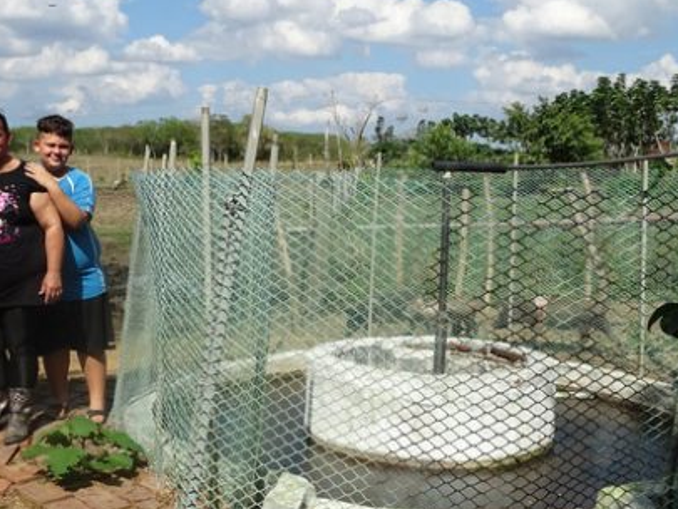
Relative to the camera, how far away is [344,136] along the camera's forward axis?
52.0 ft

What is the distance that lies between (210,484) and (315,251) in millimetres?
1414

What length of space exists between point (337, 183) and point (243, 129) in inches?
1484

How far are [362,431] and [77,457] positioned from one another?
1963 mm

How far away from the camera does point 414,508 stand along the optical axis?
204 inches

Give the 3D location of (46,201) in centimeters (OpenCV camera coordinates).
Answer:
(-155, -28, 473)

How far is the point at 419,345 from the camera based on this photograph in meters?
6.79

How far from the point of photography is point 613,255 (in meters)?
6.60

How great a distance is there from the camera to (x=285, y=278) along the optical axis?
420 centimetres

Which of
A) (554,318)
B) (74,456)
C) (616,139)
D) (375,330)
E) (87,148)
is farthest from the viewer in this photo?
(87,148)

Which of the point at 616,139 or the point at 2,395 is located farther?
the point at 616,139

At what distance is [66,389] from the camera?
5.37 m

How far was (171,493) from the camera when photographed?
440 centimetres

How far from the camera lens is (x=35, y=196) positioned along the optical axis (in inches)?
186

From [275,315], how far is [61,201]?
5.17ft

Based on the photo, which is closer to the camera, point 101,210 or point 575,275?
point 575,275

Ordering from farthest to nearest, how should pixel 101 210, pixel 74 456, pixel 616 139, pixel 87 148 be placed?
pixel 87 148 > pixel 616 139 > pixel 101 210 > pixel 74 456

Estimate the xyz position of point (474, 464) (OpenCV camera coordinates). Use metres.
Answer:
(0.78, 1.20, 5.15)

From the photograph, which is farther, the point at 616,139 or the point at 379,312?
the point at 616,139

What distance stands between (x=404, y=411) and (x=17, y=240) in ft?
8.30

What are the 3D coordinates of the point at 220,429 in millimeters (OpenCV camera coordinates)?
(-442, 650, 3314)

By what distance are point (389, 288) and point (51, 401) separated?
238cm

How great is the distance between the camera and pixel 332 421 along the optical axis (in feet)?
18.6
